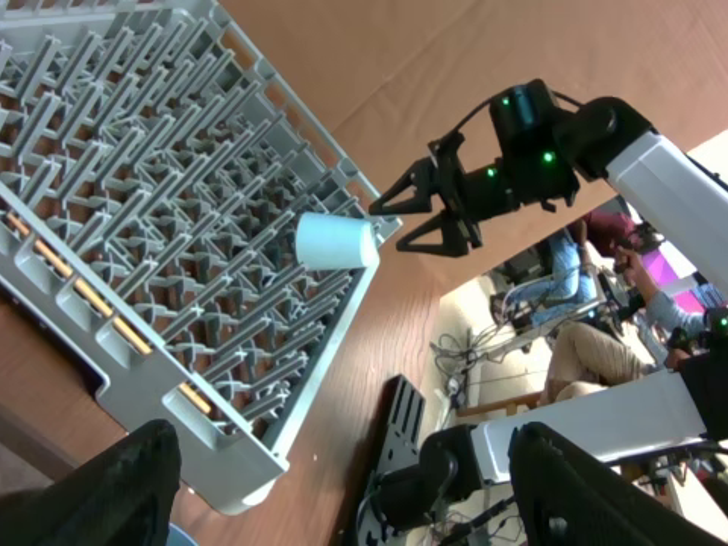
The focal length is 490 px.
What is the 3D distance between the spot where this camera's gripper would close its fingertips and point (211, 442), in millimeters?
337

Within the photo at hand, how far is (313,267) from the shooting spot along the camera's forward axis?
0.60m

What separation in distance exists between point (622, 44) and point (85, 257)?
0.80 m

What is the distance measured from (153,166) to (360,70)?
0.46 meters

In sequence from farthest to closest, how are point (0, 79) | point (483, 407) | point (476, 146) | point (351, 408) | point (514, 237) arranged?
point (483, 407), point (514, 237), point (476, 146), point (351, 408), point (0, 79)

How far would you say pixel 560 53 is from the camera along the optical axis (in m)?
0.79

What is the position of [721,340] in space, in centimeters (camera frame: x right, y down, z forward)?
(26.7, 5.1, 37.2)

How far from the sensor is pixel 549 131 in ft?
1.64

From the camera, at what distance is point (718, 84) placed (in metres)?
0.76

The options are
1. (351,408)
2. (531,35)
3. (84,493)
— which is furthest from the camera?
(531,35)

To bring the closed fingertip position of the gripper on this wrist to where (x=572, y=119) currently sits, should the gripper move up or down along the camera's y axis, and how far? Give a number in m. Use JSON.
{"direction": "up", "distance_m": 0.179}

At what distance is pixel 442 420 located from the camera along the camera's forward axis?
2292mm

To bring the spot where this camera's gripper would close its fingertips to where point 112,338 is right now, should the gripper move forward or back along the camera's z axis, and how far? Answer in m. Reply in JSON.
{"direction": "forward", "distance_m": 0.270}

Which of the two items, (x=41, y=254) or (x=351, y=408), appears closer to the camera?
(x=41, y=254)

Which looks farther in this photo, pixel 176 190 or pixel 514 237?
pixel 514 237

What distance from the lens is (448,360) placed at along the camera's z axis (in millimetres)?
2605

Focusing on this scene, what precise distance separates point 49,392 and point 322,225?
1.057ft

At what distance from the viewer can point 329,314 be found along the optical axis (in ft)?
2.21

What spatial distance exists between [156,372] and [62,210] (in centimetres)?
19.5

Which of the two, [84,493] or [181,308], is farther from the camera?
[181,308]

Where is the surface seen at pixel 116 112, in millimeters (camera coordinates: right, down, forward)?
(-286, -185, 557)

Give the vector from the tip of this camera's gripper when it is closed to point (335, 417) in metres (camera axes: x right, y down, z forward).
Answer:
(-0.031, 0.145, 0.513)

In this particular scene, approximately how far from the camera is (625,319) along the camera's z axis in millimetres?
2146

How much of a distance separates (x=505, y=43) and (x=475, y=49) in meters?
0.05

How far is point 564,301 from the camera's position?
2.43 meters

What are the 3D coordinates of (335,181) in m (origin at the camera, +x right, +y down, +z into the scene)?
(-0.045, -0.144, 0.774)

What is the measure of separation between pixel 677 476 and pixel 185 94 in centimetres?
182.4
